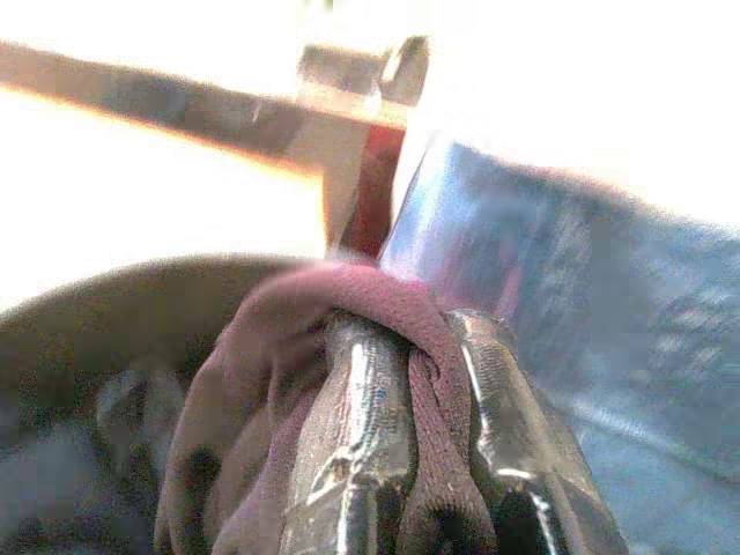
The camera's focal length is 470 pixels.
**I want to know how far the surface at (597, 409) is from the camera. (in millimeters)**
around 425 millimeters

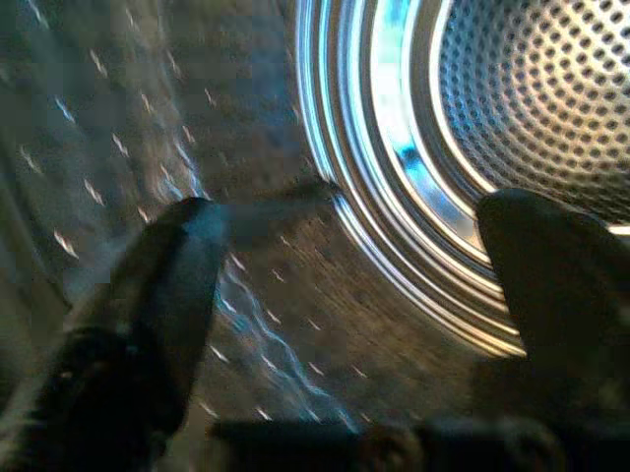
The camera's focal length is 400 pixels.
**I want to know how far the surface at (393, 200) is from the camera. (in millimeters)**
around 457 millimeters

